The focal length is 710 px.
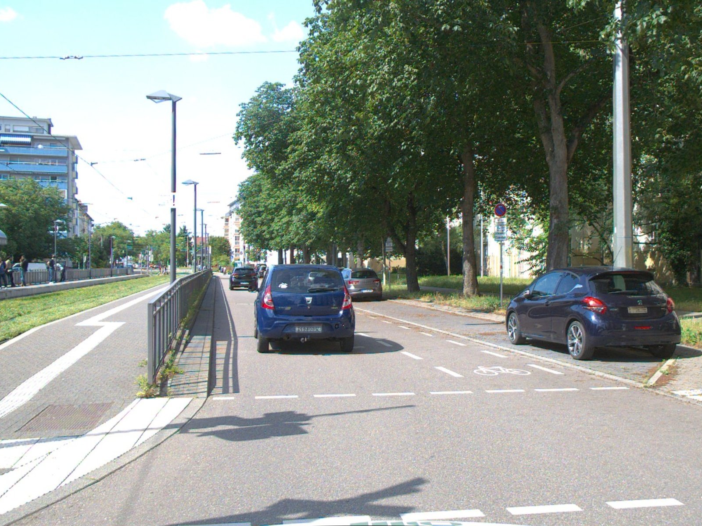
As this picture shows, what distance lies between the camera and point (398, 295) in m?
34.0

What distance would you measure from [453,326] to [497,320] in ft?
6.39

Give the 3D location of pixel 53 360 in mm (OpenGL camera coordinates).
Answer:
(-4209, -1322, -10138)

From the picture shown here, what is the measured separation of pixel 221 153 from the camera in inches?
1761

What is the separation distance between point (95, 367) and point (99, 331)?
12.6ft

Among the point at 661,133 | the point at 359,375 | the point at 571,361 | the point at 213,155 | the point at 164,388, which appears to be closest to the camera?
the point at 164,388

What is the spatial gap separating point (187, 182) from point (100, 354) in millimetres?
19257

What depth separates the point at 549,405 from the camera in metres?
7.59

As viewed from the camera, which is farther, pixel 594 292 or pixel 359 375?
pixel 594 292

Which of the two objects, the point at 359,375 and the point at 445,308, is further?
the point at 445,308

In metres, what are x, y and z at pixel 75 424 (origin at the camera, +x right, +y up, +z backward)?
(-2.56, -1.43, -6.66)

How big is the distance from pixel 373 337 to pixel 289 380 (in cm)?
605

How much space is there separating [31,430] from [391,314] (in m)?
16.6

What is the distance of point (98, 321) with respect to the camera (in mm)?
15161

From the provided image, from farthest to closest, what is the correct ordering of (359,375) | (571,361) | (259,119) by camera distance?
(259,119)
(571,361)
(359,375)

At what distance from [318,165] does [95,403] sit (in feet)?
74.8

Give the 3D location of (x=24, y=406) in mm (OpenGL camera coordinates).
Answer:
(-3434, -1447, -7560)

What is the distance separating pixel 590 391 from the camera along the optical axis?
27.8 ft

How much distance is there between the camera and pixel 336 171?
2996 centimetres

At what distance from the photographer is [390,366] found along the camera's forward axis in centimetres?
1068

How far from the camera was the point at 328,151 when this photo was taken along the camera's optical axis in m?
29.9

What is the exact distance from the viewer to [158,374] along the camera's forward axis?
27.5 feet

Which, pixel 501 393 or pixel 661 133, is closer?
pixel 501 393
